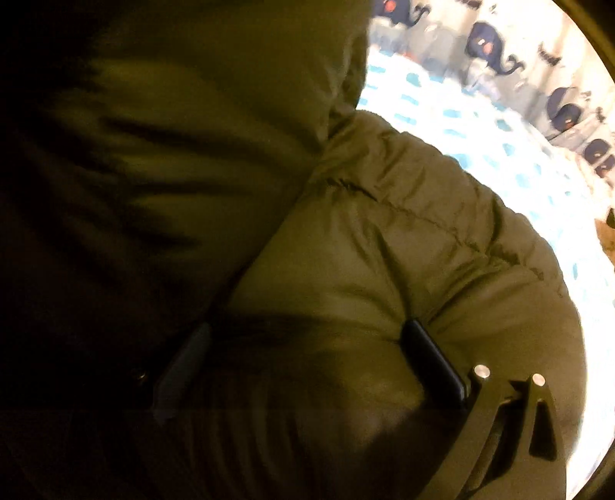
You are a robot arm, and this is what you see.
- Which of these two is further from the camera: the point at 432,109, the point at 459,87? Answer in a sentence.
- For the point at 432,109 versus the point at 459,87, the deeper object is the point at 459,87.
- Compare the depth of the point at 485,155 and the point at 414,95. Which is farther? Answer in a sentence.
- Of the pair the point at 485,155 and the point at 414,95, the one farther out is the point at 414,95.
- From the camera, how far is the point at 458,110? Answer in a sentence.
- The z-distance from the camera to the point at 458,110 is 444 mm.
